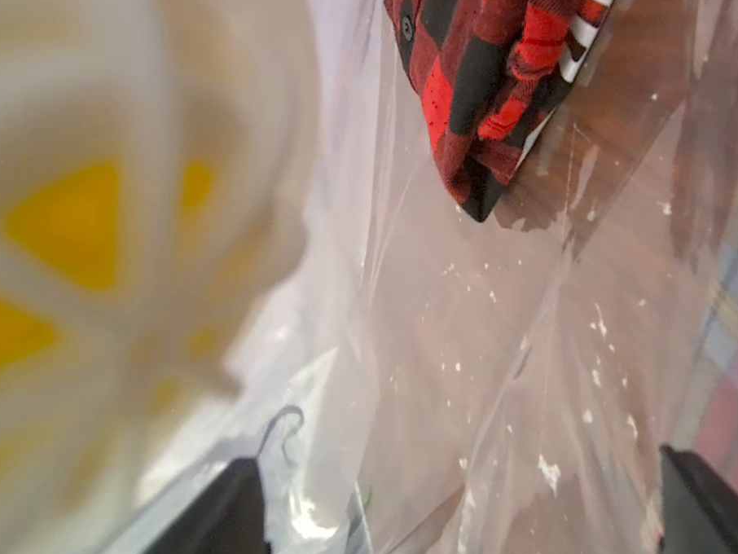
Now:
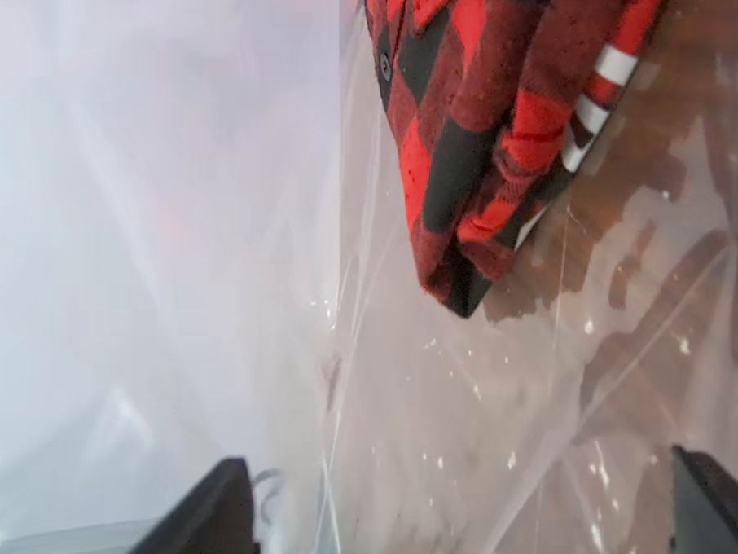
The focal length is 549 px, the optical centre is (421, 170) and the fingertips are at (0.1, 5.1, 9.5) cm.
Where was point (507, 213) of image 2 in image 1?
[518, 112]
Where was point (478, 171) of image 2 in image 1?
[494, 80]
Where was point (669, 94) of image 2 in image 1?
[644, 16]
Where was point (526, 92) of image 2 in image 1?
[534, 6]
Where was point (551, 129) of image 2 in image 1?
[553, 38]
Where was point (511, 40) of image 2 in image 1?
out of view
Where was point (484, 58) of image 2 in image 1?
out of view
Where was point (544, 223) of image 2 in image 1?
[547, 134]
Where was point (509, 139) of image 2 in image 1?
[521, 44]
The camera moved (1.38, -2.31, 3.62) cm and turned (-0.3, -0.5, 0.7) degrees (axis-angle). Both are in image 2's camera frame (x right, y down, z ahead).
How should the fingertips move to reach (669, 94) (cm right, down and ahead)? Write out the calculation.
In image 1: (644, 16)
Lens distortion: small, but non-square pixels can throw off triangulation
Depth by eye ≈ 13.8 cm
Right of the camera = (x − centre x) × depth ÷ focal length = (669 − 421) × 13.8 ÷ 549 = 6.2 cm
Down from the camera = (y − centre y) × depth ÷ focal length = (94 − 170) × 13.8 ÷ 549 = -1.9 cm
Offset = (right, down, depth) − fingertips = (6.2, -1.9, 13.8) − (0.1, 5.1, 9.5) = (6.1, -7.0, 4.3) cm
Would the fingertips close on that exact spot? no
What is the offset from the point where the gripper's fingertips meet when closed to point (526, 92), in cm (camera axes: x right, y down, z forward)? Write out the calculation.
In image 1: (534, 6)
Lens distortion: small, but non-square pixels can throw off triangulation
Depth by eye ≈ 14.0 cm
Right of the camera = (x − centre x) × depth ÷ focal length = (526 − 421) × 14.0 ÷ 549 = 2.7 cm
Down from the camera = (y − centre y) × depth ÷ focal length = (92 − 170) × 14.0 ÷ 549 = -2.0 cm
Offset = (right, down, depth) − fingertips = (2.7, -2.0, 14.0) − (0.1, 5.1, 9.5) = (2.6, -7.1, 4.5) cm
Would the fingertips close on that exact spot? no
